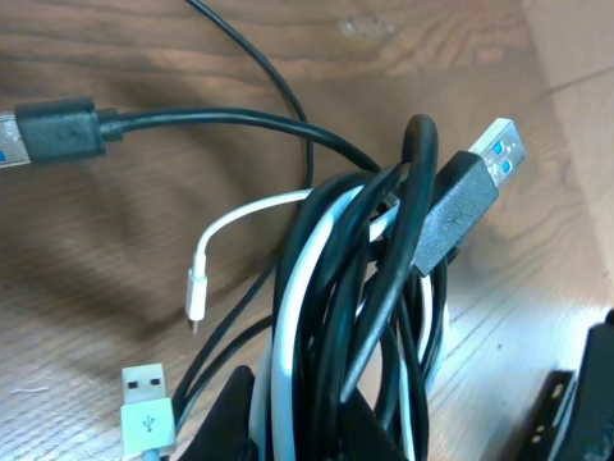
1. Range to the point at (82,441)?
Approximately 17.1 cm.
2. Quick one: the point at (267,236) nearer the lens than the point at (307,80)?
yes
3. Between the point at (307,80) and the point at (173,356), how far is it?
Looks like 21.6 cm.
